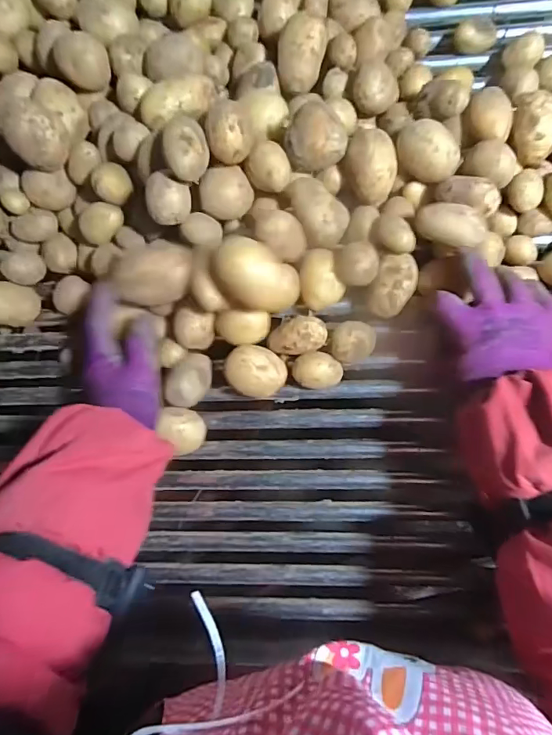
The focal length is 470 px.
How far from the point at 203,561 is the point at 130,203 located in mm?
374

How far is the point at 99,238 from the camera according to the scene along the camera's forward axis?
0.500 meters

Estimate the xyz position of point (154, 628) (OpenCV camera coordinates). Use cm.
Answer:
(-10.2, 22.6, 41.5)

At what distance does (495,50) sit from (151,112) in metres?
0.382

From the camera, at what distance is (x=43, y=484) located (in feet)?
1.222

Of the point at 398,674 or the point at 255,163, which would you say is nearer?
the point at 398,674

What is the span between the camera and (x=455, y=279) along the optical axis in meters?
0.416

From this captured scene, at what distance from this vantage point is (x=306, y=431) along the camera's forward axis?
0.487m

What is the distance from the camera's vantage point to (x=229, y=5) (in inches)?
21.03

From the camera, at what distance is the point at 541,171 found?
442mm

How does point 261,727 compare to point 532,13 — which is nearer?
point 261,727

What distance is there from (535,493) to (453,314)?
163mm

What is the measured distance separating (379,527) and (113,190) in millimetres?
426

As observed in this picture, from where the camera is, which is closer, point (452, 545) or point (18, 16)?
point (452, 545)

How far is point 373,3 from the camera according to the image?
50.3 centimetres

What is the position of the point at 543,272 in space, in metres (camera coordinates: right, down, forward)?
(0.268, -0.094, 0.446)

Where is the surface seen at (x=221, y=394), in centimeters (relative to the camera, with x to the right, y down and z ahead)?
(-5.6, 3.0, 51.1)

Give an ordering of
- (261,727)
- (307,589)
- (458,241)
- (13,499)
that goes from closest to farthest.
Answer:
1. (261,727)
2. (13,499)
3. (458,241)
4. (307,589)

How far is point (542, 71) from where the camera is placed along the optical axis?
0.471 m

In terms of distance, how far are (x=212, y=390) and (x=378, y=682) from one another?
1.053 ft

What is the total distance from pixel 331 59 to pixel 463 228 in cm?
23.8

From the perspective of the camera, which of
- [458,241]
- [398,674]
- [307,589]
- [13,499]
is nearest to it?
[398,674]

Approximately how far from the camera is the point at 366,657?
25.8 cm
